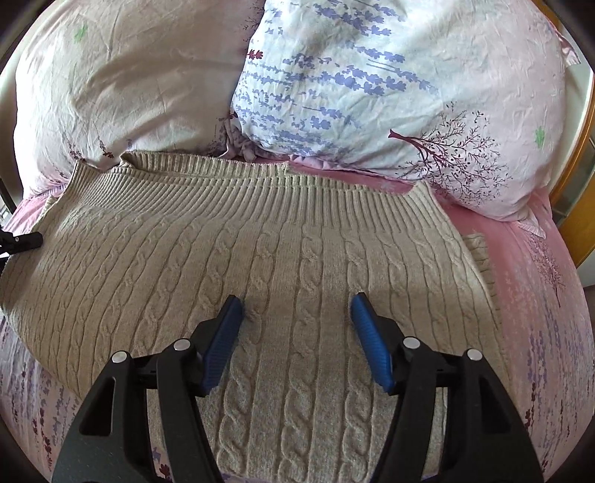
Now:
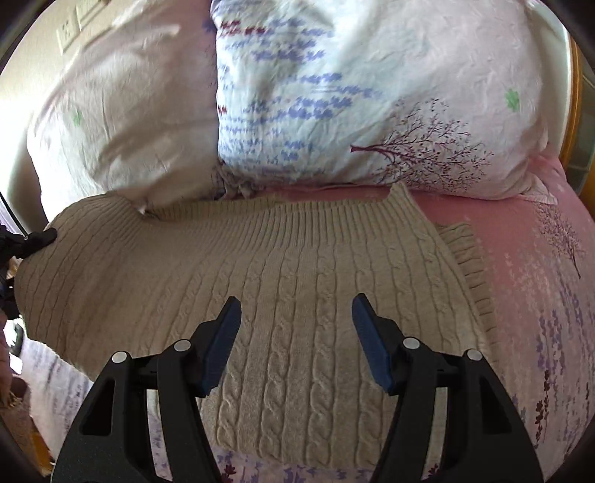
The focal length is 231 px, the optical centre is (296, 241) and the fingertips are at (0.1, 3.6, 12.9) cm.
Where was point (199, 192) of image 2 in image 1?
[196, 143]
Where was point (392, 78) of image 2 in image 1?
[450, 80]
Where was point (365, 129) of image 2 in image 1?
[410, 118]
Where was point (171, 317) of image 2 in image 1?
[145, 293]
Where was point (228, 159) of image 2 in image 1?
[242, 112]
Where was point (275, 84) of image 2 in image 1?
[329, 44]
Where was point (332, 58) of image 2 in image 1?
[399, 40]
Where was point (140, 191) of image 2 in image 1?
[126, 129]
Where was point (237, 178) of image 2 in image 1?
[244, 138]
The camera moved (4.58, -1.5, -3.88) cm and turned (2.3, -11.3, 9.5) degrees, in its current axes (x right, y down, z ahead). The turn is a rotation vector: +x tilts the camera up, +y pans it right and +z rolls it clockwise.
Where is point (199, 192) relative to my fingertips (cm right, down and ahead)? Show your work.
In image 1: (196, 143)
Lens distortion: too large to triangulate
Estimated depth ≈ 26.3 cm
Right of the camera ≈ -12.0 cm
Down from the camera ≈ -6.1 cm
From the fingertips = (right, down, depth) − fingertips = (-12.0, -6.1, 26.3) − (0.1, 3.6, 12.9) = (-12.1, -9.7, 13.4) cm
Between the fingers? no
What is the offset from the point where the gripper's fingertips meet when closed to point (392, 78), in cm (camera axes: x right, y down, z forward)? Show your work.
In image 1: (450, 80)
Lens distortion: too large to triangulate
Estimated depth ≈ 14.0 cm
Right of the camera ≈ 7.8 cm
Down from the camera ≈ -13.2 cm
From the fingertips = (right, down, depth) − fingertips = (7.8, -13.2, 14.0) − (0.1, 3.6, 12.9) = (7.7, -16.8, 1.1) cm
Between the fingers? no
